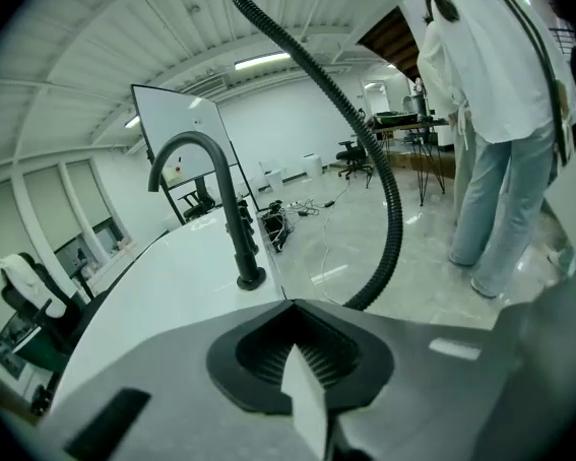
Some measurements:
distance camera to the point at (352, 155) ... 2.47 meters.
deeper of the point at (353, 198) and the point at (311, 182) ... The point at (311, 182).
sensor-to-point at (324, 102) distance ... 3.16 meters.
